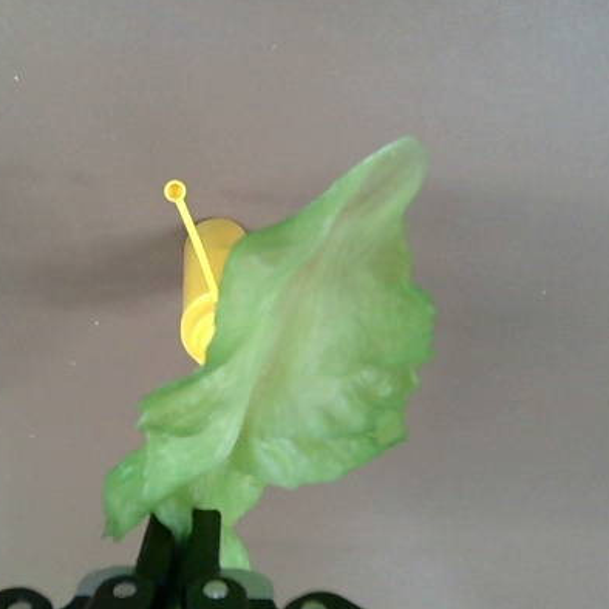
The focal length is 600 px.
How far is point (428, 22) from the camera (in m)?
0.376
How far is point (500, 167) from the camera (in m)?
0.418
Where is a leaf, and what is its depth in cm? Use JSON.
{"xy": [302, 388], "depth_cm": 14.4}
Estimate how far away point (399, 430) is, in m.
0.158
